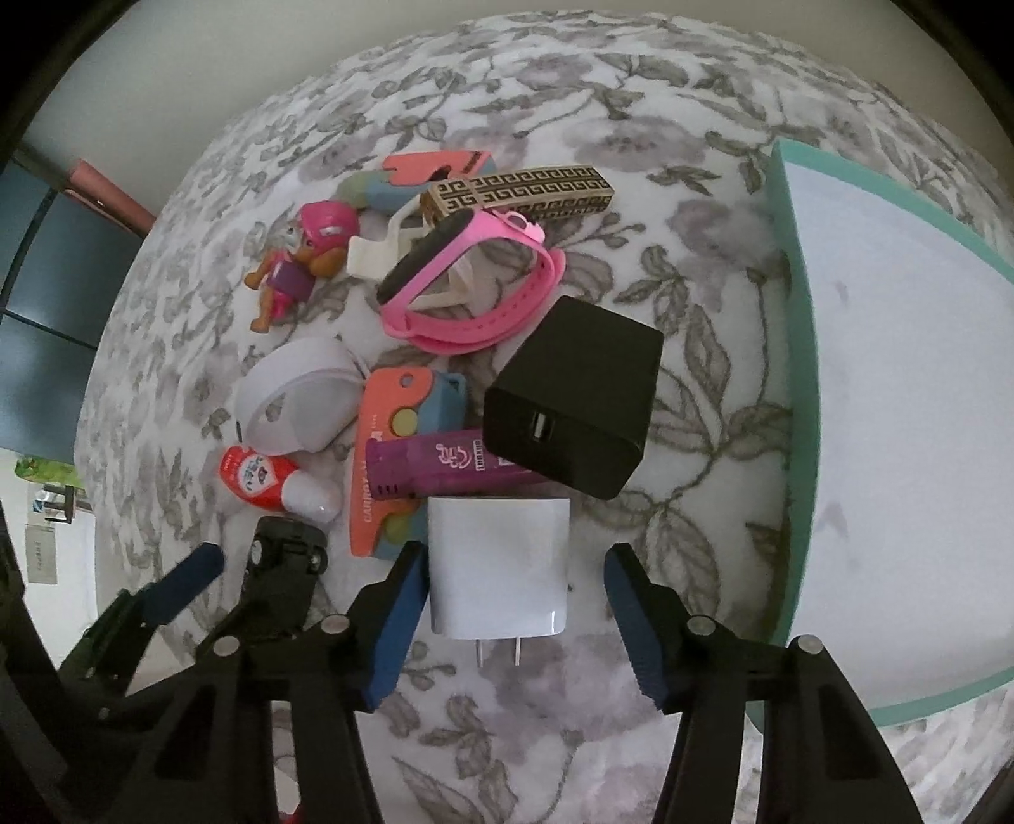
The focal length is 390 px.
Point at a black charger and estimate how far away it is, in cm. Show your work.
Pixel: (568, 407)
Endpoints: (506, 365), (649, 422)
Apparent size = sqrt((649 - 506)^2 + (422 - 365)^2) = 154 px
True size ≈ 3.9 cm
Distance = focal length * true size / apparent size = 390 * 3.9 / 154 = 9.9 cm
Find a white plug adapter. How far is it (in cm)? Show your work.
Pixel: (498, 553)
Endpoints: (429, 568), (565, 570)
Apparent size = sqrt((565 - 429)^2 + (570 - 568)^2) = 136 px
True size ≈ 3.8 cm
Distance = focal length * true size / apparent size = 390 * 3.8 / 136 = 10.9 cm
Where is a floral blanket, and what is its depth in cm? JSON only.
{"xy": [452, 762], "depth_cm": 12.4}
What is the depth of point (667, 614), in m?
0.079
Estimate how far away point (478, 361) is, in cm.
15.2
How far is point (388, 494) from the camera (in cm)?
11.8
